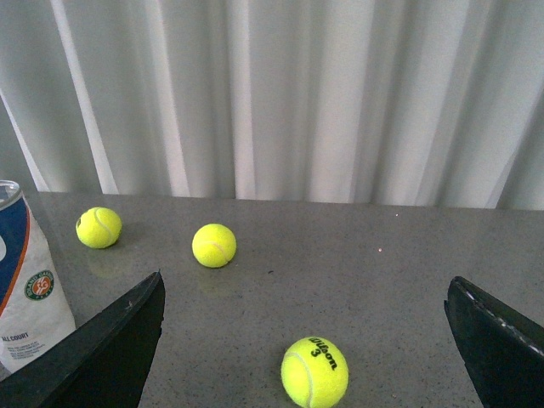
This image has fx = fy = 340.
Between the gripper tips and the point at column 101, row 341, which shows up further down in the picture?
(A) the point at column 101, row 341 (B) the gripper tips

(A) the point at column 101, row 341

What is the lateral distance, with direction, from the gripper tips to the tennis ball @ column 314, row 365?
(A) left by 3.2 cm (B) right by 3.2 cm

(B) right by 3.2 cm

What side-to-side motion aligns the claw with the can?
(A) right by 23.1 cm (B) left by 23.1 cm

(B) left by 23.1 cm

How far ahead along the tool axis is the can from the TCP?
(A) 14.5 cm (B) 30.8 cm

(A) 14.5 cm

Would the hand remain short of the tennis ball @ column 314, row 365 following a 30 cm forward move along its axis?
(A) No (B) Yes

(A) No

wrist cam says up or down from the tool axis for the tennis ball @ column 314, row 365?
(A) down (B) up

(A) down

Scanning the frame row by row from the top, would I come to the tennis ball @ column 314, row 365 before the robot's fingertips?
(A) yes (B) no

(B) no

